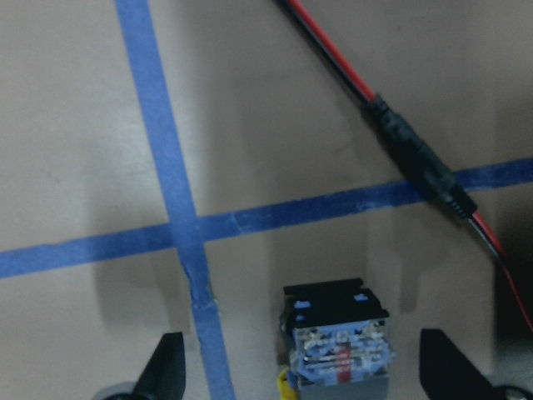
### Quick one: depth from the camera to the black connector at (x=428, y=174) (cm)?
14.0 cm

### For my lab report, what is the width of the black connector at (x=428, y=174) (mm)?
13 mm

